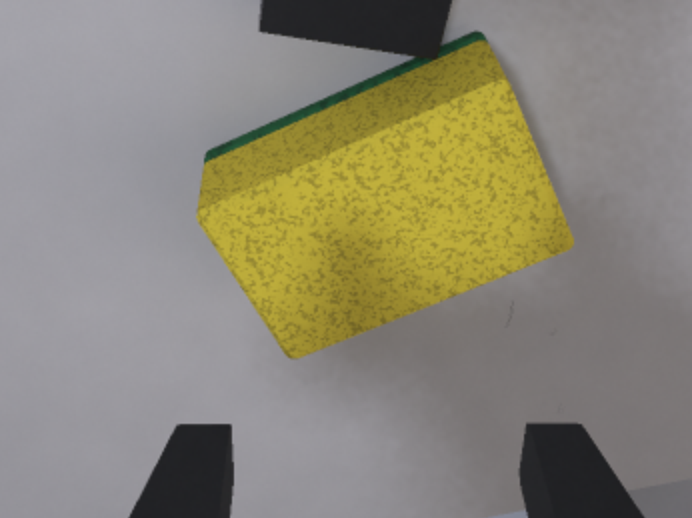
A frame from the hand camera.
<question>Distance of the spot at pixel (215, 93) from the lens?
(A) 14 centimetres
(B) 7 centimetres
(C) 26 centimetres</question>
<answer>C</answer>
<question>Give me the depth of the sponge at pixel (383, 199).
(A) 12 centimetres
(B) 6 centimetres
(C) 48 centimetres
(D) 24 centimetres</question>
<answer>D</answer>
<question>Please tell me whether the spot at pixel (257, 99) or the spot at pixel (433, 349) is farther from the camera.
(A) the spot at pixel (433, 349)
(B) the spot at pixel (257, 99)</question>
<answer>A</answer>
